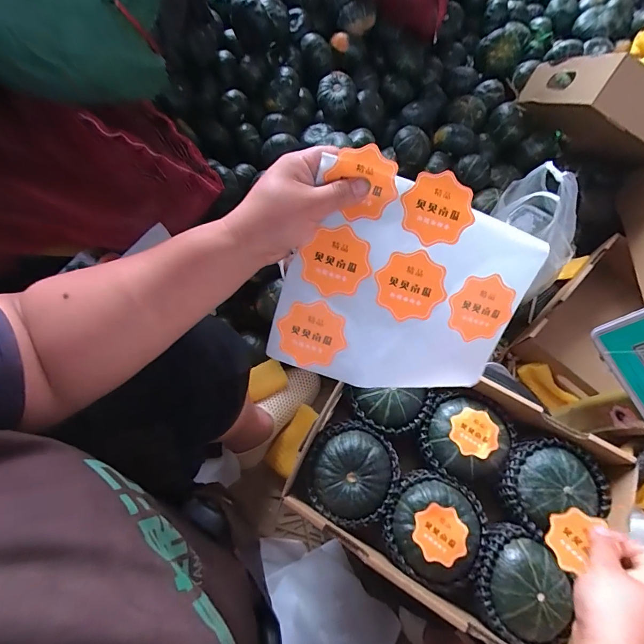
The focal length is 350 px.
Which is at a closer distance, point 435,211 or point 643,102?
point 435,211

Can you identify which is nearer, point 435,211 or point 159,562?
point 159,562

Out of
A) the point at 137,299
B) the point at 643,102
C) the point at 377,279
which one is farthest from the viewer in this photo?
the point at 643,102

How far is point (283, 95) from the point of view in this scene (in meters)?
0.881

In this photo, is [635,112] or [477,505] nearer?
[477,505]

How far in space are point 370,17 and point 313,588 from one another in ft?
4.262

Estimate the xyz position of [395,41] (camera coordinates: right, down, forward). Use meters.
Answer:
(0.190, -0.725, 0.912)

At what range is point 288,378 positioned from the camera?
0.717 m

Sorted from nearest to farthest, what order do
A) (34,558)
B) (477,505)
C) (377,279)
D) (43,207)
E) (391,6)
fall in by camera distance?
(34,558) → (377,279) → (477,505) → (43,207) → (391,6)

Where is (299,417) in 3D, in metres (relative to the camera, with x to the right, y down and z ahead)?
(-0.044, 0.187, 0.688)

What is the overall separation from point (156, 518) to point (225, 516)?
148 mm

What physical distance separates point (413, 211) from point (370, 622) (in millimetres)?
658

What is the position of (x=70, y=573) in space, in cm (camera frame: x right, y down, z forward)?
(-12.6, 12.6, 17.6)

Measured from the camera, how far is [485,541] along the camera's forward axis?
420 millimetres

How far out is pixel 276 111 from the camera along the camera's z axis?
86.5cm

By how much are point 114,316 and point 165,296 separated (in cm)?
4.0

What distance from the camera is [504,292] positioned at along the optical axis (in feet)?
1.001

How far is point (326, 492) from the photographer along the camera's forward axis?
43.4 centimetres

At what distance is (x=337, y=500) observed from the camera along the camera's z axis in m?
0.431

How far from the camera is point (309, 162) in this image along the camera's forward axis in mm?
280

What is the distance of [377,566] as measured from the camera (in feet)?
1.269

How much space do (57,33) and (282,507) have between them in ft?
2.720

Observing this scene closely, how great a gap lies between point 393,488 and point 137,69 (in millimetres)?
718
